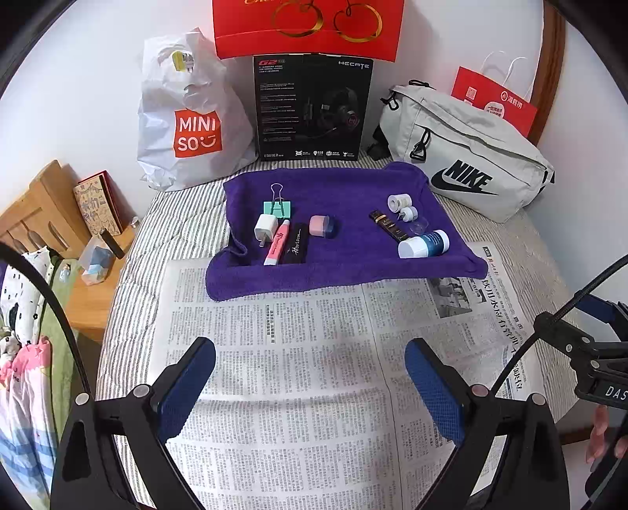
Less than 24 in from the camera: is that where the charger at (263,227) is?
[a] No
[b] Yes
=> b
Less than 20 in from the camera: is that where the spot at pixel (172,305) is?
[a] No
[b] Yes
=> b
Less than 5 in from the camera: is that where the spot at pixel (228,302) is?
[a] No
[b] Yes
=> a
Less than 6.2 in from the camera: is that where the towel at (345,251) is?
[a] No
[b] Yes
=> a
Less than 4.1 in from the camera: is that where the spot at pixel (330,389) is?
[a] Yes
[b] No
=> b
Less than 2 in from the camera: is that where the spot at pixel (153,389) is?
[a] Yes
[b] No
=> b
